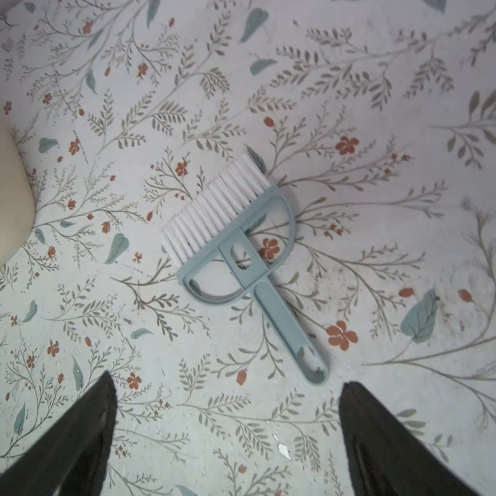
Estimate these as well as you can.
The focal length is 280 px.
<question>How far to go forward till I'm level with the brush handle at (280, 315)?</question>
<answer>3.9 inches</answer>
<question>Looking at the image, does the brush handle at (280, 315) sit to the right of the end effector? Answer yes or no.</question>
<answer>yes</answer>
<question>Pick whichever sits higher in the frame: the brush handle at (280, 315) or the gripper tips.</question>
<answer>the brush handle at (280, 315)</answer>
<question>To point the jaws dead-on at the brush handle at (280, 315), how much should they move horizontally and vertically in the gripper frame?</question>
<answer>right 1.6 inches and down 2.1 inches</answer>
